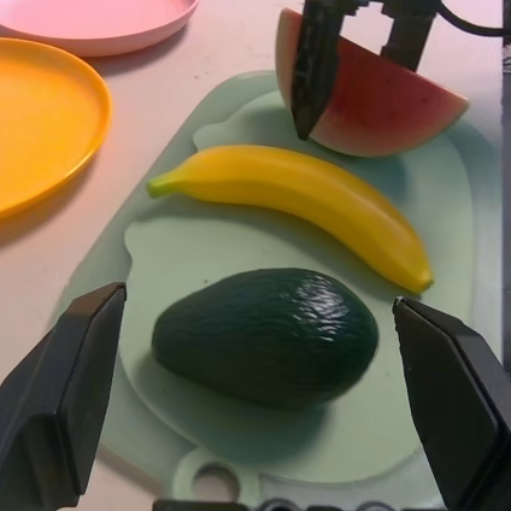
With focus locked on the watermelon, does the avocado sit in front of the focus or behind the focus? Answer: in front of the focus
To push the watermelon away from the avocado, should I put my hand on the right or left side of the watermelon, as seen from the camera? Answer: left
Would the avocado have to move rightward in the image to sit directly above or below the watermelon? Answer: yes
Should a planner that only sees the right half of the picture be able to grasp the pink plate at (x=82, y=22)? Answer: no
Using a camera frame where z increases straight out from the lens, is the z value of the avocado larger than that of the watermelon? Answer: no
